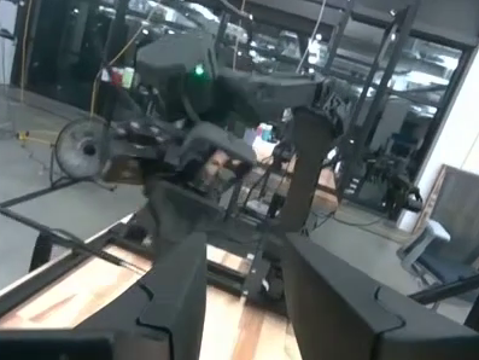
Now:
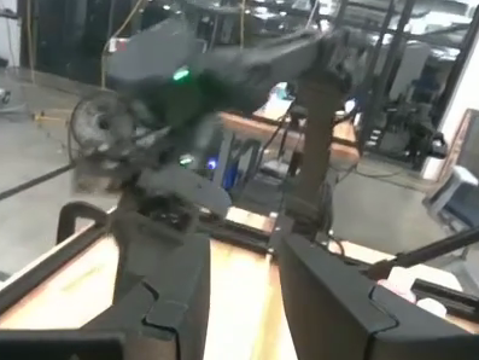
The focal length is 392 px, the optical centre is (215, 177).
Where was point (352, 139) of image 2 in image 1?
[332, 186]
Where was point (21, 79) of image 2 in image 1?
[9, 97]
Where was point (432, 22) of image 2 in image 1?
[413, 80]
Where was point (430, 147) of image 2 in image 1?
[405, 201]
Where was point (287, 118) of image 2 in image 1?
[271, 161]
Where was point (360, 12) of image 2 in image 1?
[346, 65]
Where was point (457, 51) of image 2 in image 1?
[435, 109]
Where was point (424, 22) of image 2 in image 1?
[405, 79]
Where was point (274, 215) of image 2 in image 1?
[251, 257]
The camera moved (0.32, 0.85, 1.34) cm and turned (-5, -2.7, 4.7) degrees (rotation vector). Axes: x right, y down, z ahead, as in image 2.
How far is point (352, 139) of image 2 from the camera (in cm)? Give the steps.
Match in image 1: (332, 186)
Lens distortion: small
Without the rotation = (332, 186) rotated by (5, 2.7, -4.7) degrees = (352, 141)
Parallax in y = 141 - 139 = 2 px, too small to triangulate
Depth ≈ 218.9 cm
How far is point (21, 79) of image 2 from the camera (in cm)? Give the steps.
Match in image 1: (9, 97)
Lens distortion: small
Without the rotation = (9, 97) rotated by (5, 2.7, -4.7) degrees = (21, 80)
Parallax in y = 80 - 79 = 1 px, too small to triangulate
Depth ≈ 495.8 cm
